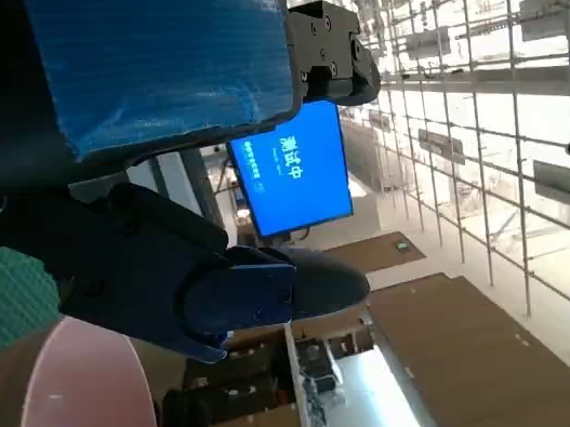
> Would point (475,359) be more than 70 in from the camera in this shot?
yes
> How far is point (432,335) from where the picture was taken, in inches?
115.4 in
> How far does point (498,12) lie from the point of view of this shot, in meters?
3.033 m
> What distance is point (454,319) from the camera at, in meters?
3.040 m
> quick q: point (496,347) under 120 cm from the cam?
no
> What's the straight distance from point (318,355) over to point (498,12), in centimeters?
285.2 cm
